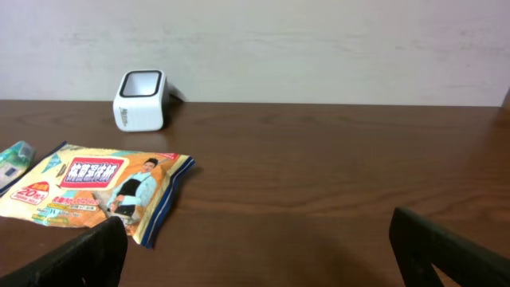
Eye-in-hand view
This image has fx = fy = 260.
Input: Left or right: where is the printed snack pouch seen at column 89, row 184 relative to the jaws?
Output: Pretty sure it's left.
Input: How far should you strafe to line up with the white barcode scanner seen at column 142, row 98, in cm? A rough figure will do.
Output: It's 20 cm to the left.
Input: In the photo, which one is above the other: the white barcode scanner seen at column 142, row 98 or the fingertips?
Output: In the photo, the white barcode scanner seen at column 142, row 98 is above the fingertips.
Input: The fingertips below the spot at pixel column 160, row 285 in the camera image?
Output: No.
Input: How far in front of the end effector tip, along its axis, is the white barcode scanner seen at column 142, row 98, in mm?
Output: Around 387 mm forward.
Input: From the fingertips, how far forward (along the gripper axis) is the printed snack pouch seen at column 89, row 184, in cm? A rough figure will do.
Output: 19 cm more.
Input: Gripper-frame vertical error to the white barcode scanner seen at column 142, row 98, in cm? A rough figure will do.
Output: Move the gripper 5 cm down.
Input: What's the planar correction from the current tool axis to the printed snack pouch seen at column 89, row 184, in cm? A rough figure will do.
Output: You'd move 20 cm to the left and 10 cm down.
